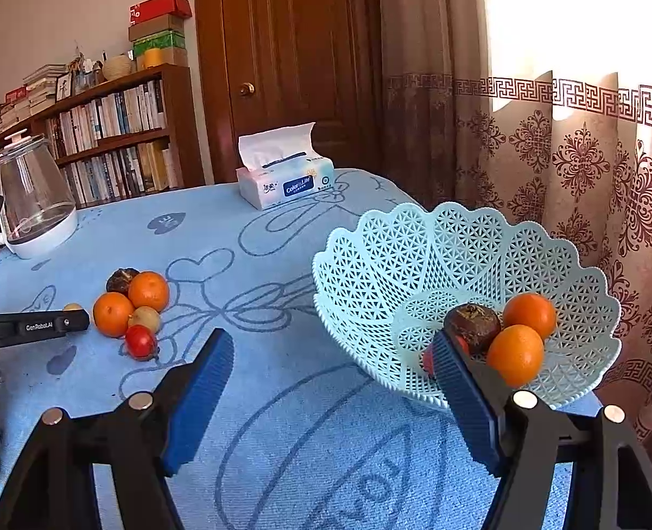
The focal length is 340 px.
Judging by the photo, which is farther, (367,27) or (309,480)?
(367,27)

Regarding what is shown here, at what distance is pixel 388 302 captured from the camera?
25.9 cm

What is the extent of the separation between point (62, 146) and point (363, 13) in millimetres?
1527

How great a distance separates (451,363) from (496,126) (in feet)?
2.435

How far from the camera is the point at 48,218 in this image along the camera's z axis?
1.315 ft

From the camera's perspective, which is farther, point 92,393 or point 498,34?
point 498,34

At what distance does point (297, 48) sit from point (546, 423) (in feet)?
4.869

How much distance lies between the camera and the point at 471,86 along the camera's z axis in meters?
0.845

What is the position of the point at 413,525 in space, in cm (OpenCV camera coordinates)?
(4.0, 12.2, 11.6)

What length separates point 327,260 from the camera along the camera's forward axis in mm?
229

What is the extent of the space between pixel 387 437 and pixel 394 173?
3.568 feet

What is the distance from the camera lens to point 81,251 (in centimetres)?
38.7

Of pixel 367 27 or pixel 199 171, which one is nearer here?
pixel 367 27

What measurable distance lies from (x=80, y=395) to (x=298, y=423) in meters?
0.170

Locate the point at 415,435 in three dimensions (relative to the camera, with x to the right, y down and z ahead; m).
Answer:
(0.049, 0.095, 0.163)

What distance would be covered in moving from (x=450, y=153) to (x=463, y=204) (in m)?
0.178

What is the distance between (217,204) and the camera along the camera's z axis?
1.603 feet

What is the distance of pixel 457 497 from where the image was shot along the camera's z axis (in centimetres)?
12.5

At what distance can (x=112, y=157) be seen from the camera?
121.4 centimetres

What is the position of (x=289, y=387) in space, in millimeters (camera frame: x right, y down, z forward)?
(-24, 79, 202)

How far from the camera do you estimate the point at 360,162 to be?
1.431 meters

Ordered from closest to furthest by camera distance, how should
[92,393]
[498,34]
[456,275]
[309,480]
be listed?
1. [309,480]
2. [92,393]
3. [456,275]
4. [498,34]

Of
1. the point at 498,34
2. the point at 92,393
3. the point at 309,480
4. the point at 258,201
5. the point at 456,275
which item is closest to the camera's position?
the point at 309,480
